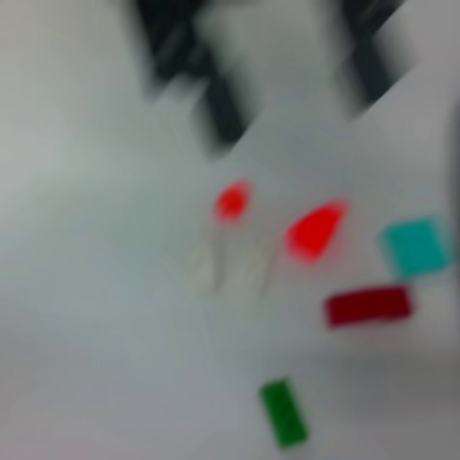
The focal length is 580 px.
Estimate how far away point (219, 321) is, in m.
0.339
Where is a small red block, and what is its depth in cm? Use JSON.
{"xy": [384, 304], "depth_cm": 33.5}
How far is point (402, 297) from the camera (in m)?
0.337
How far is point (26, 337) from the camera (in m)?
0.335
